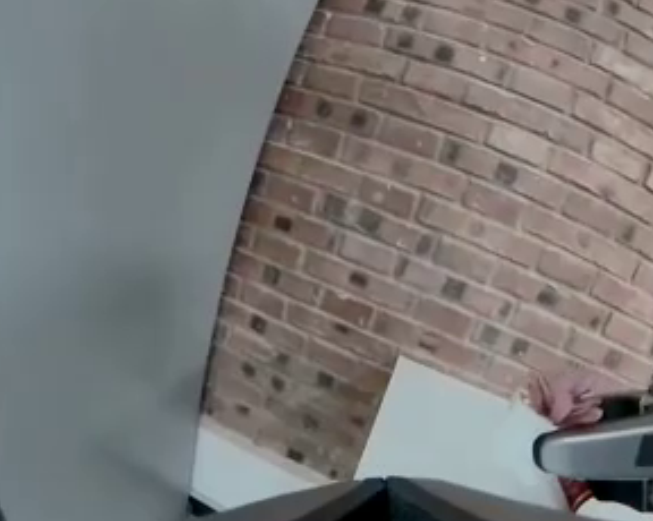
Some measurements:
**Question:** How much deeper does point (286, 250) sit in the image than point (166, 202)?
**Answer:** 246 mm

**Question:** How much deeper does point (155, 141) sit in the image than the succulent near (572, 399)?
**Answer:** 259 mm

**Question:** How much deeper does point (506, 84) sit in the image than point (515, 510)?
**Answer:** 499 mm

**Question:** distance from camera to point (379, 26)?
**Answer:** 627 mm

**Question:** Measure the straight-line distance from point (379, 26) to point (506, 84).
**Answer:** 273 mm

